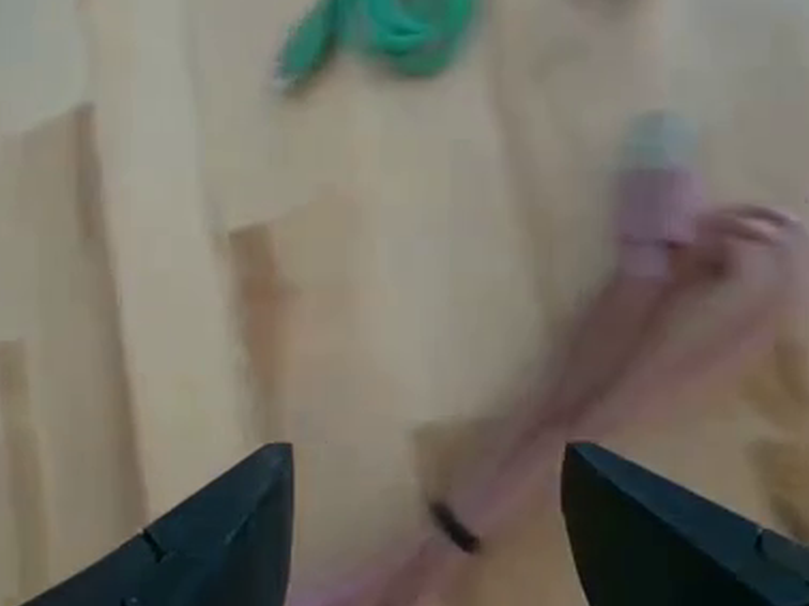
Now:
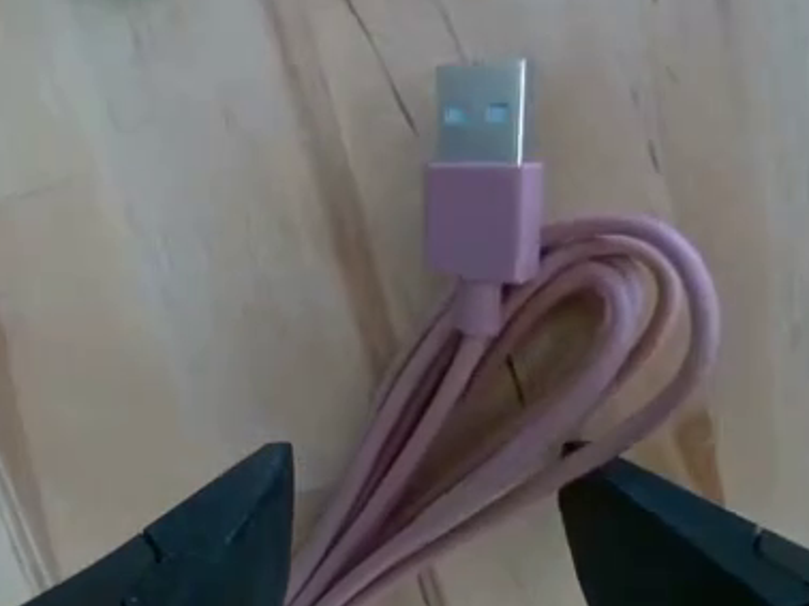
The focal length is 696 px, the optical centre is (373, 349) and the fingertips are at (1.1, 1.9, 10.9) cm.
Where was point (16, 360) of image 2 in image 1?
[287, 316]
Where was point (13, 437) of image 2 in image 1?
[270, 369]
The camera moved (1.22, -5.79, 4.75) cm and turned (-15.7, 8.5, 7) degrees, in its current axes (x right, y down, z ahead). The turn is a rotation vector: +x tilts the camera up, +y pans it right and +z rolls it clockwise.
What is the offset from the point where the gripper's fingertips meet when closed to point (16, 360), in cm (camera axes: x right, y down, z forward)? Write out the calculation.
In image 1: (287, 316)
Lens distortion: small
With the camera's turn undone = (287, 316) rotated by (15.7, -8.5, -7) degrees = (156, 132)
Disparity in y = 132 - 360 = -228 px
Pixels from centre = 132 - 349 = -217 px
Depth = (focal length · move down - pixels from centre · move ahead) / disparity = (696 · (-5.79) - (-217) · 4.75) / (-228) = (-4029.84 - (-1030.75)) / (-228) = -2999.09 / (-228) = 13.2 cm
Right of the camera = (x - centre x) · depth / focal length = (16 - 373) · 13.2 / 696 = -6.8 cm
Down from the camera = (y - centre y) · depth / focal length = (360 - 349) · 13.2 / 696 = 0.2 cm
From the fingertips = (right, down, depth) - fingertips = (-6.8, 0.2, 13.2) - (1.1, 1.9, 10.9) = (-7.9, -1.7, 2.3) cm
If I closed now, would that point be between the fingertips? no
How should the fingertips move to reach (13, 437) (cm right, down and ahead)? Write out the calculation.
In image 1: (270, 369)
Lens distortion: small
With the camera's turn undone = (270, 369) rotated by (15.7, -8.5, -7) degrees = (148, 192)
Disparity in y = 192 - 437 = -245 px
Pixels from centre = 192 - 349 = -157 px
Depth = (focal length · move down - pixels from centre · move ahead) / disparity = (696 · (-5.79) - (-157) · 4.75) / (-245) = (-4029.84 - (-745.75)) / (-245) = -3284.09 / (-245) = 13.4 cm
Right of the camera = (x - centre x) · depth / focal length = (13 - 373) · 13.4 / 696 = -6.9 cm
Down from the camera = (y - centre y) · depth / focal length = (437 - 349) · 13.4 / 696 = 1.7 cm
From the fingertips = (right, down, depth) - fingertips = (-6.9, 1.7, 13.4) - (1.1, 1.9, 10.9) = (-8.0, -0.2, 2.5) cm
If I closed now, would that point be between the fingertips? no
